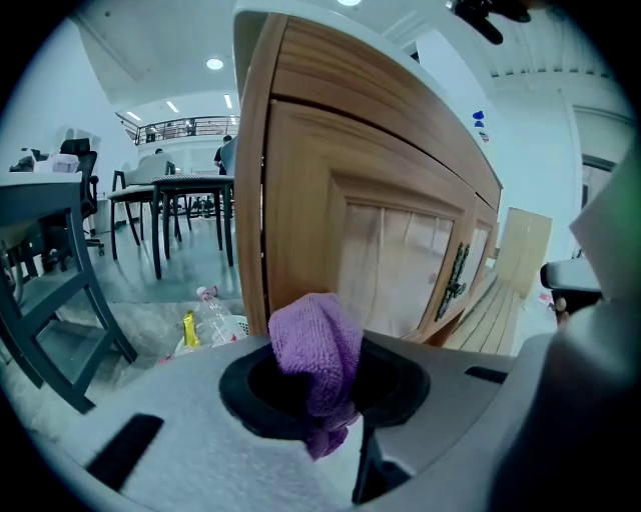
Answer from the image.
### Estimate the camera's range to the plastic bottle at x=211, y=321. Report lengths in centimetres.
37.2 centimetres

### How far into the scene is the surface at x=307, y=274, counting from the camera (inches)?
3.6 inches

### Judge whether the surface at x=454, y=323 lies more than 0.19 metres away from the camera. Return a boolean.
True

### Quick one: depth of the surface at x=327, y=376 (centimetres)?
6.1 centimetres

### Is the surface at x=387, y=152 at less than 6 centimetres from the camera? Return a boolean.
False

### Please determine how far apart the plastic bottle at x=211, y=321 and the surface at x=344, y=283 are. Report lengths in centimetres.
46.3 centimetres

